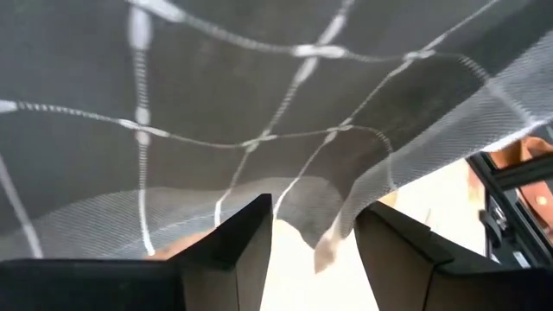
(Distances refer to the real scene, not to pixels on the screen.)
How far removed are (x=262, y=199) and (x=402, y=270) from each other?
48mm

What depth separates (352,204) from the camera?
10.2 cm

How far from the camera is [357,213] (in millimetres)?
96

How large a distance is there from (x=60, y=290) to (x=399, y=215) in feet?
0.26

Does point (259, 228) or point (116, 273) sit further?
point (259, 228)

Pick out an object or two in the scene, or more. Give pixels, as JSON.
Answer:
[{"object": "towel", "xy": [258, 95]}]

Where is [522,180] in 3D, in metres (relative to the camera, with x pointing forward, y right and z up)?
(0.457, 0.402, -0.036)

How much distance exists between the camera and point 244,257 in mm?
64

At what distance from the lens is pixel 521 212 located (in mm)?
499

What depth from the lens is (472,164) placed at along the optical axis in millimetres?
487

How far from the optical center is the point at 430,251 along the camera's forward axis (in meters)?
0.06

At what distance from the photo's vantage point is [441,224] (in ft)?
1.15

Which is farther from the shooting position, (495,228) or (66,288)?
(495,228)

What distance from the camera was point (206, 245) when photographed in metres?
0.06

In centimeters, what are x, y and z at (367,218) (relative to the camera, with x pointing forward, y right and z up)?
(8.7, 2.8, -1.9)

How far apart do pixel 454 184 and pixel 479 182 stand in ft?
0.35

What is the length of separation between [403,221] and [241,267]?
47 mm

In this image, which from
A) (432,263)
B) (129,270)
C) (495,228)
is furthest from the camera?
(495,228)
